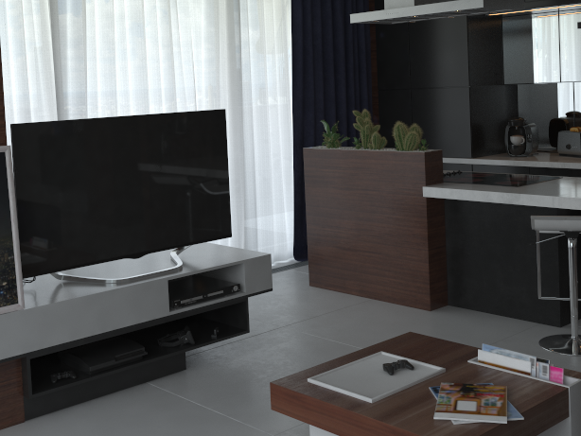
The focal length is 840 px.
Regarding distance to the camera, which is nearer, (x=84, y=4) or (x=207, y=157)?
(x=207, y=157)

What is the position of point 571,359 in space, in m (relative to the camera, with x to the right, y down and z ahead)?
(1.36, 0.68, 4.23)

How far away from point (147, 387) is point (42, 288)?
68 cm

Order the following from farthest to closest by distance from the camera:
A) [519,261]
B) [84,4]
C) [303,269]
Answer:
[303,269], [84,4], [519,261]

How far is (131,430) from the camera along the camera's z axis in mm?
3562

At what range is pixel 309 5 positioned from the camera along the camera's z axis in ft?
21.6

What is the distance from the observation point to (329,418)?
2.88 metres

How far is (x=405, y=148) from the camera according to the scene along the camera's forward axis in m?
5.16

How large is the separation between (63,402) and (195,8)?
10.3 feet

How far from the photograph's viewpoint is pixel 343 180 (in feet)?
18.1

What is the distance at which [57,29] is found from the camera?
5176 mm

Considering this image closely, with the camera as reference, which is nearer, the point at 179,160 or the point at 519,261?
the point at 179,160

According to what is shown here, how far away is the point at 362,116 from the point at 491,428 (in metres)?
3.11

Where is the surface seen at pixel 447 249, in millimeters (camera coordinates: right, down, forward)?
(958, 185, 5222)

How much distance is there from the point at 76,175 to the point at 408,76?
12.2 ft

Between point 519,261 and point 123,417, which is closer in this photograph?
point 123,417

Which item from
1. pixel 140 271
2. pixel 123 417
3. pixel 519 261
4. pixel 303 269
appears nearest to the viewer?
pixel 123 417

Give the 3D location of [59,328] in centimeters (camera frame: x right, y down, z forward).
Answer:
(-102, 48, 370)

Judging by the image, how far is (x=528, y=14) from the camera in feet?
21.5

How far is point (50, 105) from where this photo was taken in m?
5.23

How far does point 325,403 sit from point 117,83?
10.9 feet

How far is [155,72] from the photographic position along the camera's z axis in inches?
225

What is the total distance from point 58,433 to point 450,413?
67.6 inches
